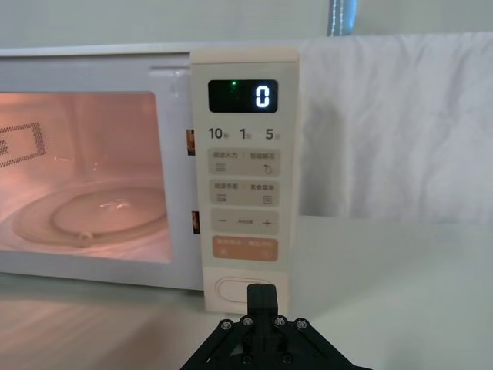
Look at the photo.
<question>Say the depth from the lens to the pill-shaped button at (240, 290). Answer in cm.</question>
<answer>29.1 centimetres.</answer>
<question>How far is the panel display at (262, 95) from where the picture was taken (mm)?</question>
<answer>228 millimetres.</answer>
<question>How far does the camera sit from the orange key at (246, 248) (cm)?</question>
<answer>27.4 centimetres.</answer>
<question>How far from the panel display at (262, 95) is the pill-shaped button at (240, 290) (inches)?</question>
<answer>7.1 inches.</answer>
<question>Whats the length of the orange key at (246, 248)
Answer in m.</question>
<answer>0.059 metres.</answer>
